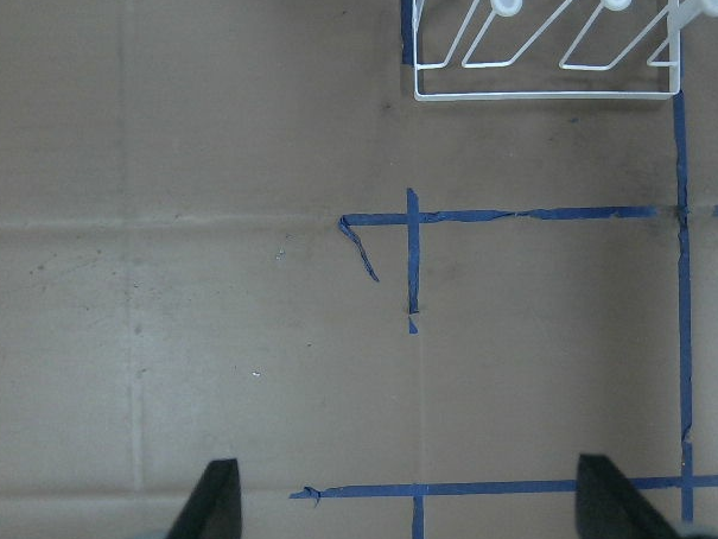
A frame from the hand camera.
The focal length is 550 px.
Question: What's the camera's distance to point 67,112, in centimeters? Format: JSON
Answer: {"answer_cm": 48.8}

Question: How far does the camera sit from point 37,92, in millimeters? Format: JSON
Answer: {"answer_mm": 488}

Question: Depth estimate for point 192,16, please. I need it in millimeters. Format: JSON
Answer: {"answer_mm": 487}

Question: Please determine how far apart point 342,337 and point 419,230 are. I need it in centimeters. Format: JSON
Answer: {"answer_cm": 11.6}

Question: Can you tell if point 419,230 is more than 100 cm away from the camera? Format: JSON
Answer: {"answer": false}

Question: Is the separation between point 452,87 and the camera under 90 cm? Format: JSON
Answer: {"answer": true}

